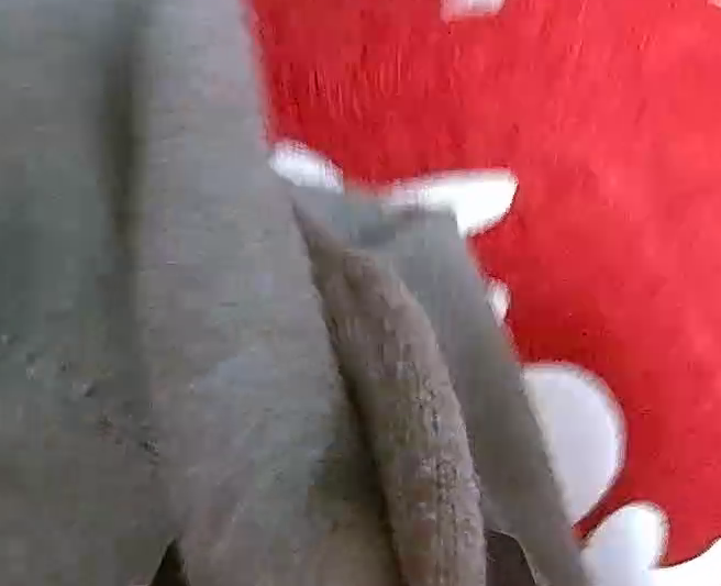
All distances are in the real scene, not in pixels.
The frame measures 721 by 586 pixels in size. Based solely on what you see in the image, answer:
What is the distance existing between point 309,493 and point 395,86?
212 mm

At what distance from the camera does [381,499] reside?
0.089 meters

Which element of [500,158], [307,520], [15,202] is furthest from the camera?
[500,158]

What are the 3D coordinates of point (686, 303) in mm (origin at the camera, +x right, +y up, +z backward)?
(167, -5, -319)

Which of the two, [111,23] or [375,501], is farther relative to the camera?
[111,23]

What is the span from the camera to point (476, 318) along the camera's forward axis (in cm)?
15.9

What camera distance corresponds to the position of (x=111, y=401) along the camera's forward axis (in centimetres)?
11.2

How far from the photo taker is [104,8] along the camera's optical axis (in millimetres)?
126

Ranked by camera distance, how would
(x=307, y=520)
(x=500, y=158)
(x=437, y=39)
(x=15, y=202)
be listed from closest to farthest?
(x=307, y=520) → (x=15, y=202) → (x=437, y=39) → (x=500, y=158)

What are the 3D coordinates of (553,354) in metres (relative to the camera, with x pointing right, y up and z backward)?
(0.080, -0.025, -0.272)

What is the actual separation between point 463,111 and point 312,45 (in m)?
0.102

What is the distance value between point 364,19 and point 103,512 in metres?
0.185

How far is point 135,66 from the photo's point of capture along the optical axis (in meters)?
0.126

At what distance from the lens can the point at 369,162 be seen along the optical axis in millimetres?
278

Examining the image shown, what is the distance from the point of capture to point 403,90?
0.272 meters

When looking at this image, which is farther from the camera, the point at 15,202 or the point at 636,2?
the point at 636,2

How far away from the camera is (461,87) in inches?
11.37

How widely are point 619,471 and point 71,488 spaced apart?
22.2 centimetres

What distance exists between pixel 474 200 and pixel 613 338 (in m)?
0.088

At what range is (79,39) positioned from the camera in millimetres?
121

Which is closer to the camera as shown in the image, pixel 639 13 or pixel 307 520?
pixel 307 520

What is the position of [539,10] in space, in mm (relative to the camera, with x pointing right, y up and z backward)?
(78, 124, -271)

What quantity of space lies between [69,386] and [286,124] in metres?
0.162
